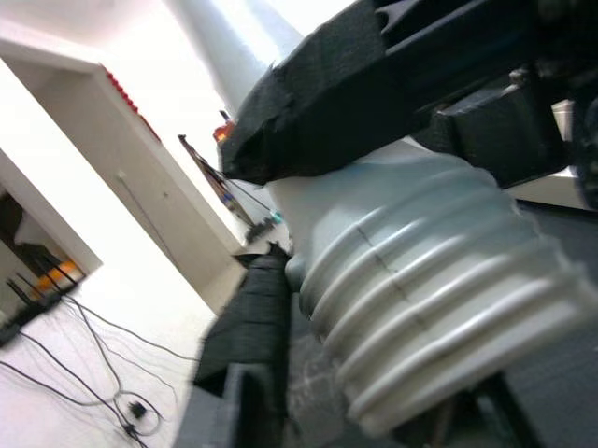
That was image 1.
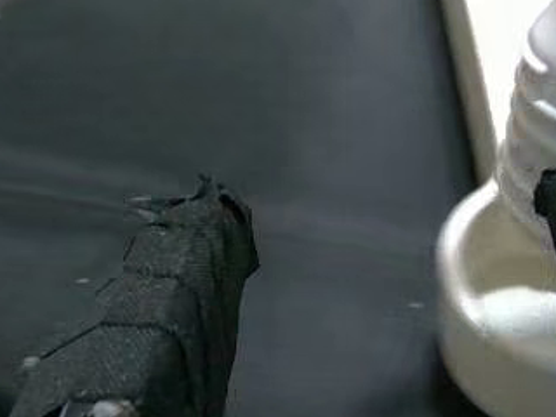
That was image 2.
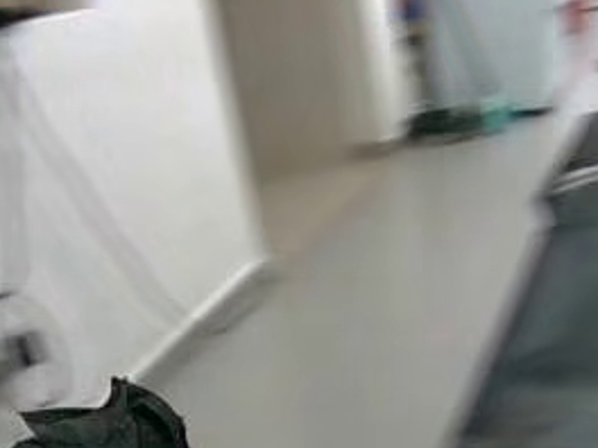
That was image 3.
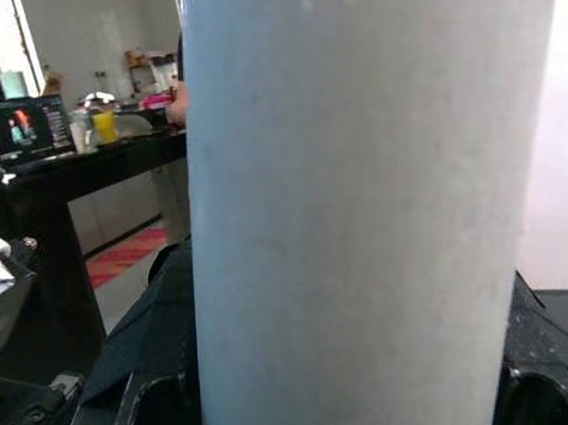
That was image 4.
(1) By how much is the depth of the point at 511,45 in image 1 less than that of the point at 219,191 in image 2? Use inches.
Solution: 1.0 inches
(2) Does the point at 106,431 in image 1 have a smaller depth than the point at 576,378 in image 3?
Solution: No
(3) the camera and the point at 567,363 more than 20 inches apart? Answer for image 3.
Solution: No
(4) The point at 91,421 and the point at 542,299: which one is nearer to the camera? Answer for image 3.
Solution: The point at 91,421
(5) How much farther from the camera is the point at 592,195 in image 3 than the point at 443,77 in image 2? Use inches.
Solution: 14.3 inches
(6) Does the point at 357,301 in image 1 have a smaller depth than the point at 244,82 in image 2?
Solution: Yes
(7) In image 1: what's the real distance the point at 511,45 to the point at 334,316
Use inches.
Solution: 2.7 inches
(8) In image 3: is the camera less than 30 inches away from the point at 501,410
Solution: Yes
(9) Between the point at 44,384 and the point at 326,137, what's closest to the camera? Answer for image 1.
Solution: The point at 326,137
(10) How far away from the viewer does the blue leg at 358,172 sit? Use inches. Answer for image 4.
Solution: 1.9 inches
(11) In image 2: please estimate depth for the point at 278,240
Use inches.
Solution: 8.3 inches
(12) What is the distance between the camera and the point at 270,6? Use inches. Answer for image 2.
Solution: 11.8 inches
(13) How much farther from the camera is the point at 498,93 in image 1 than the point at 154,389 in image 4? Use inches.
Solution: 2.4 inches
